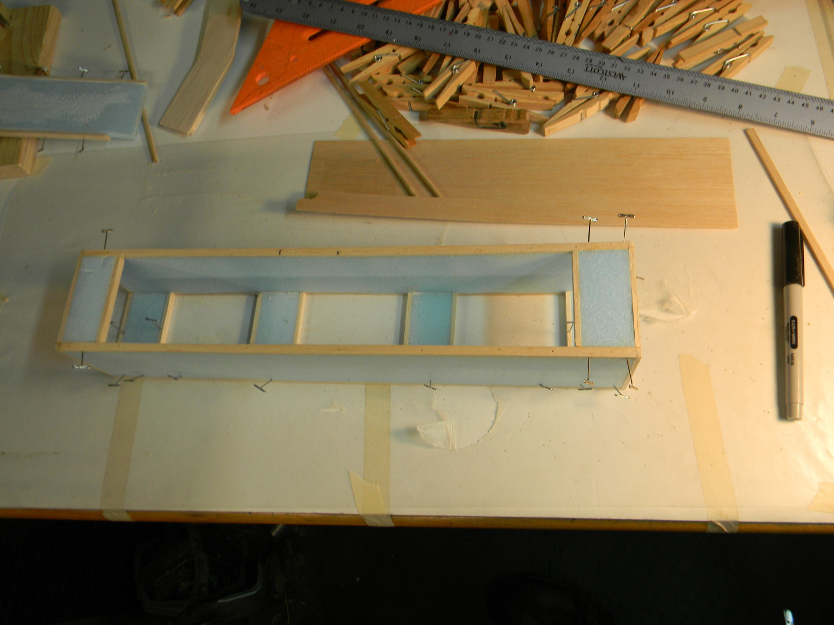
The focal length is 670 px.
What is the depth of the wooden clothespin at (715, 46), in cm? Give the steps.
Opposite edges: (674, 65), (767, 21)
Physical size across the view ≈ 8.0 cm
Apparent size = √((767 - 674)² + (65 - 21)²) = 103 px
Depth = focal length × physical size / apparent size = 670 × 8.0 / 103 = 52.0 cm
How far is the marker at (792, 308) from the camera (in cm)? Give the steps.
Opposite edges: (794, 221), (794, 419)
Physical size across the view ≈ 13.1 cm
Apparent size = 419 - 221 = 198 px
Depth = focal length × physical size / apparent size = 670 × 13.1 / 198 = 44.3 cm
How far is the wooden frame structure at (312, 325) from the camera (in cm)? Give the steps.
Opposite edges: (62, 318), (639, 318)
Physical size across the view ≈ 39.6 cm
Apparent size = 639 - 62 = 577 px
Depth = focal length × physical size / apparent size = 670 × 39.6 / 577 = 46.0 cm
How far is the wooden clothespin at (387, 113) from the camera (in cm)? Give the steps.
Opposite edges: (359, 83), (415, 143)
Physical size across the view ≈ 6.7 cm
Apparent size = √((415 - 359)² + (143 - 83)²) = 82 px
Depth = focal length × physical size / apparent size = 670 × 6.7 / 82 = 54.7 cm
